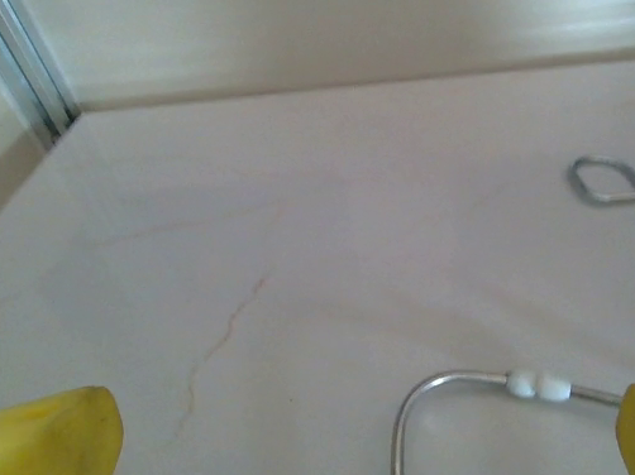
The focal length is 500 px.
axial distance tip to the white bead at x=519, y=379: 9.1 cm
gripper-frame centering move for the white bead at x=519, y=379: Right by 6.5 cm and down by 7.6 cm
